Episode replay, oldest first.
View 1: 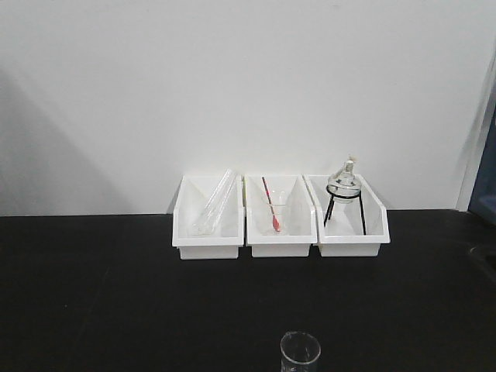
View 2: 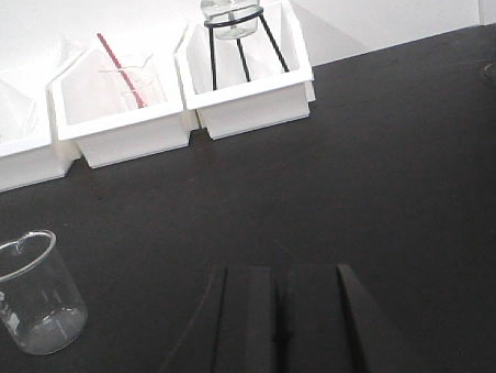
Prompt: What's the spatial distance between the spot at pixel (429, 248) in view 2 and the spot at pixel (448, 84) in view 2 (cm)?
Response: 32.2 centimetres

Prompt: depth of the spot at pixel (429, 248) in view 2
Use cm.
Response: 38.8 centimetres

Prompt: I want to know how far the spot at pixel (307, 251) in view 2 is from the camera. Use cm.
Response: 42.3 centimetres

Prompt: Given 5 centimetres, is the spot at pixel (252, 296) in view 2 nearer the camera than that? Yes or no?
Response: no

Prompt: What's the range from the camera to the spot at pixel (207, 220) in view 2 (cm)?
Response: 50.4 centimetres

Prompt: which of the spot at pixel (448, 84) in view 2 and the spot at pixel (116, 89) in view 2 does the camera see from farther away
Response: the spot at pixel (116, 89) in view 2

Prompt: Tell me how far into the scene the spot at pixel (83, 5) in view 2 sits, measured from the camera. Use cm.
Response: 79.9 centimetres

